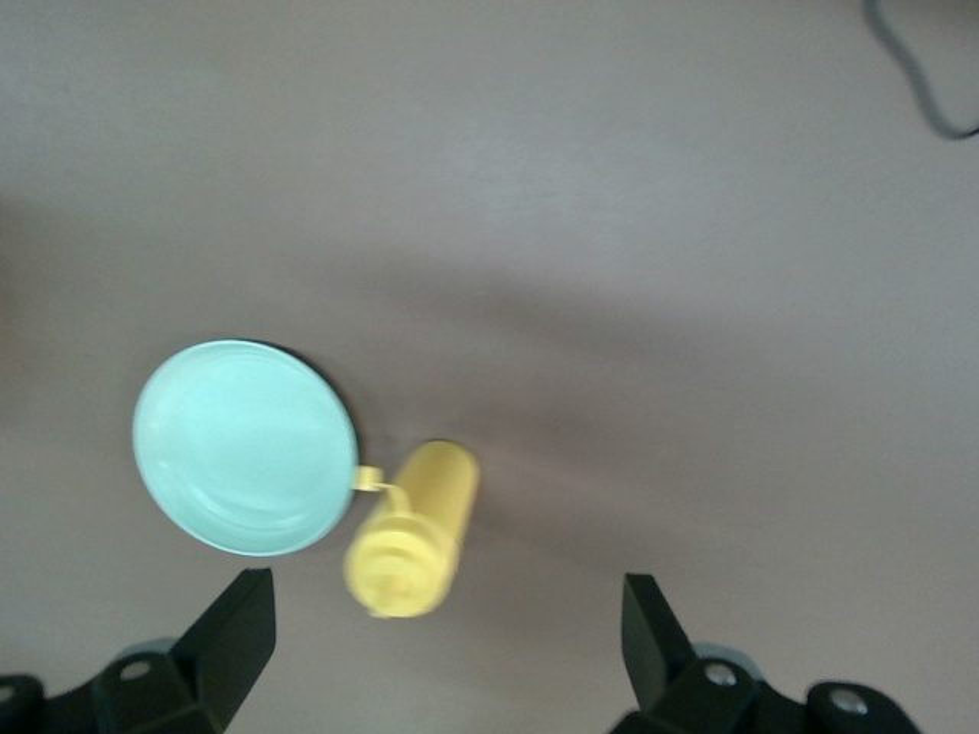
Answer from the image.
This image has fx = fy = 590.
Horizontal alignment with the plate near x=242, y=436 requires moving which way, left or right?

left

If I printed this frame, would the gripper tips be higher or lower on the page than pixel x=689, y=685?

higher

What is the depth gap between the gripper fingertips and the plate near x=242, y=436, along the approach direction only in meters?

0.366

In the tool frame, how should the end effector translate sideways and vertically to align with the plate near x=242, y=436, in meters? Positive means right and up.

[-0.211, -0.043]

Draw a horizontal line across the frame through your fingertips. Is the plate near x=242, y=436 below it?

no

